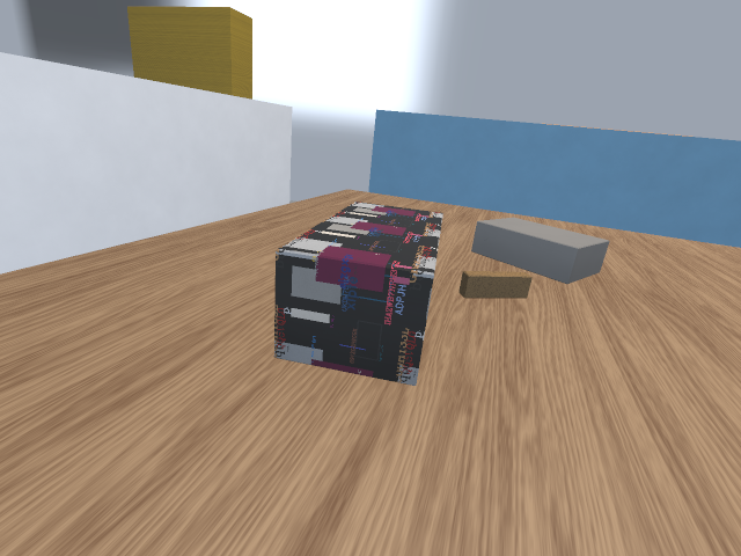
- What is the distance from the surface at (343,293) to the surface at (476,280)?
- 6.2 inches
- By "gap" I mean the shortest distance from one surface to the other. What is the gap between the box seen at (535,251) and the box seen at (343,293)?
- 4.7 inches
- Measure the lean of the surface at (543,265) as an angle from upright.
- 0 degrees
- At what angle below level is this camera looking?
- 20 degrees
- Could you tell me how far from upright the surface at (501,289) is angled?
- 0 degrees
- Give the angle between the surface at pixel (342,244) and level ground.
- 0 degrees
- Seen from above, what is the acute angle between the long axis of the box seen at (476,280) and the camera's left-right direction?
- 12 degrees
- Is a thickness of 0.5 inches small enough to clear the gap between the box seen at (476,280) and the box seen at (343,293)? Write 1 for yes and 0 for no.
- 1
